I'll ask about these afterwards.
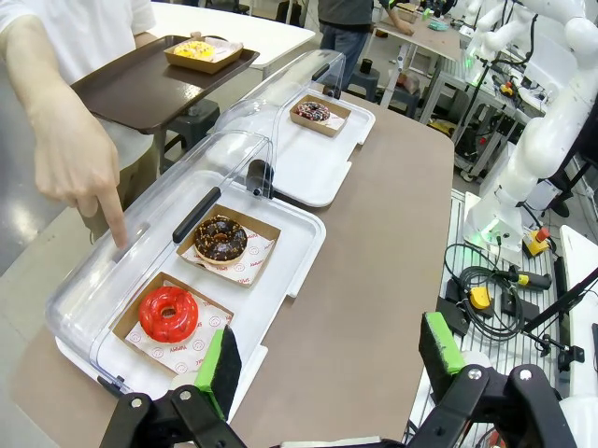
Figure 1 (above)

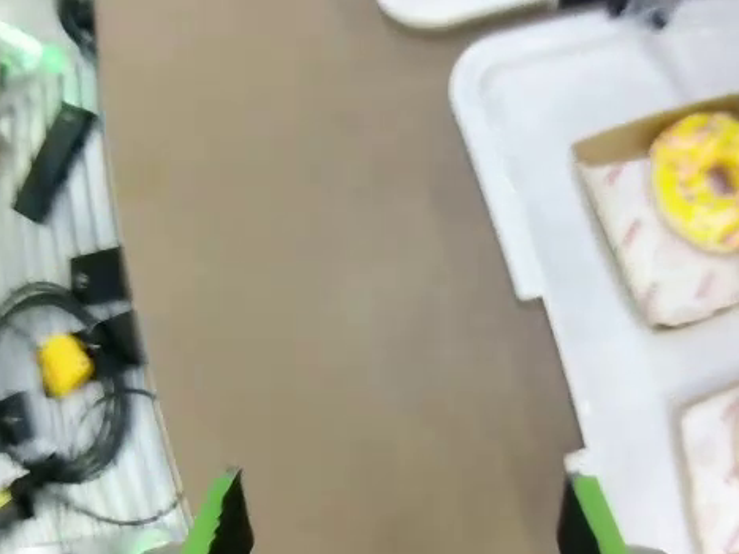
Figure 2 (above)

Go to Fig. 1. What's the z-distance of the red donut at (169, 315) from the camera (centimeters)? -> The camera is 48.6 centimeters from the red donut at (169, 315).
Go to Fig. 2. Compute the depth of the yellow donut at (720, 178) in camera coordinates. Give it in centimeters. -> That's 31.5 centimeters.
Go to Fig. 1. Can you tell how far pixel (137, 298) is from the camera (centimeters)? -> Somewhere near 48.0 centimeters.
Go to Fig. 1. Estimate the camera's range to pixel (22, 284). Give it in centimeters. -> 129.0 centimeters from the camera.
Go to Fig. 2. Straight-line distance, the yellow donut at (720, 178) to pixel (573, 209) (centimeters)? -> Around 10.2 centimeters.
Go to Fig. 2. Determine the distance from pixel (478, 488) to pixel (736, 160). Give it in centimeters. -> Close to 27.3 centimeters.
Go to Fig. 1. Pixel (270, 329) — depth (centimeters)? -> It's 52.5 centimeters away.
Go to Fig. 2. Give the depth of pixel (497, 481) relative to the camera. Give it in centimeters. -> Roughly 34.7 centimeters.
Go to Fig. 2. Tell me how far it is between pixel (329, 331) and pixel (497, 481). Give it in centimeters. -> Close to 15.0 centimeters.
